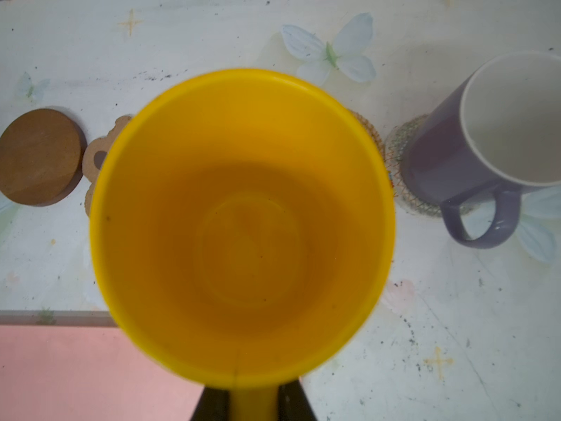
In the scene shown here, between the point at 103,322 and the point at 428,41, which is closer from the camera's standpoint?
the point at 103,322

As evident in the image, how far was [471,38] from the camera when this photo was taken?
0.967ft

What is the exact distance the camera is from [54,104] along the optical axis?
0.873 feet

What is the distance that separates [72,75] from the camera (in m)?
0.27

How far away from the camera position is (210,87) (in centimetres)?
7.1

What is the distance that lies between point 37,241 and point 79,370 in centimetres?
14.3

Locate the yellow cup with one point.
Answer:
(242, 225)

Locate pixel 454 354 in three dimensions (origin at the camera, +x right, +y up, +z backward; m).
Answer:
(0.160, -0.126, -0.235)

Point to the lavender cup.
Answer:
(505, 146)

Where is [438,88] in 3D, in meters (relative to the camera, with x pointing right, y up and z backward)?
(0.166, 0.121, -0.283)

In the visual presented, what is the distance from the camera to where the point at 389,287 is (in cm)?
24.3

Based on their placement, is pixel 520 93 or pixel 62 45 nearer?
pixel 520 93

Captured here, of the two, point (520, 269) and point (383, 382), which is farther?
point (520, 269)

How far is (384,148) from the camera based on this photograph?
0.872 feet

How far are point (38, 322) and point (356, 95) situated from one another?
1.373 feet

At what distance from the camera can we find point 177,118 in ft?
0.24

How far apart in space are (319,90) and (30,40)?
0.43 metres

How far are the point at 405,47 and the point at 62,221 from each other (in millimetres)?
428

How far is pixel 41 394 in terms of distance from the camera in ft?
0.68
